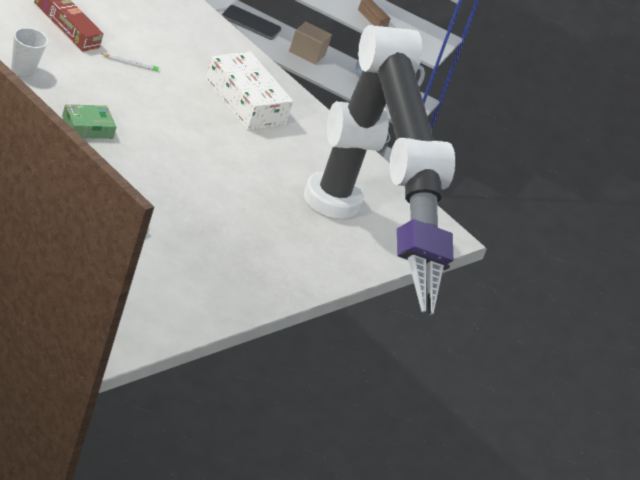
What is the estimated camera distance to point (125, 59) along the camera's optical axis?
5.453 m

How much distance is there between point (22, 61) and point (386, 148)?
5.020 ft

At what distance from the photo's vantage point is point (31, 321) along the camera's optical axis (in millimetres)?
4715

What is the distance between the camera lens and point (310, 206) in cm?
523.7

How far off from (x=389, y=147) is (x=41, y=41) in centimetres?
160.2

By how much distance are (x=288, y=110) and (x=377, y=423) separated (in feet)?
2.694

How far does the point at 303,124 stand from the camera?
17.919 ft

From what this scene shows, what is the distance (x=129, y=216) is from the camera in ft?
14.577

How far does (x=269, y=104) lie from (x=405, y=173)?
1.937 ft

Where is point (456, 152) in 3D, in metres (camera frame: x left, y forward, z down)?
(-0.342, 6.812, -0.220)

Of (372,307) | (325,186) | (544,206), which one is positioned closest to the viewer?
(325,186)

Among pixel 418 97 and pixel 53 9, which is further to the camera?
pixel 53 9

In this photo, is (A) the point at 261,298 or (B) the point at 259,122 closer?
(A) the point at 261,298

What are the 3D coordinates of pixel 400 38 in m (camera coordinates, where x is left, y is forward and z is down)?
(-0.148, 5.003, -0.371)

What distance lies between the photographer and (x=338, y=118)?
16.848 feet

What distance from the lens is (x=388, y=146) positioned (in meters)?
6.748

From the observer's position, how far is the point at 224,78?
5431mm
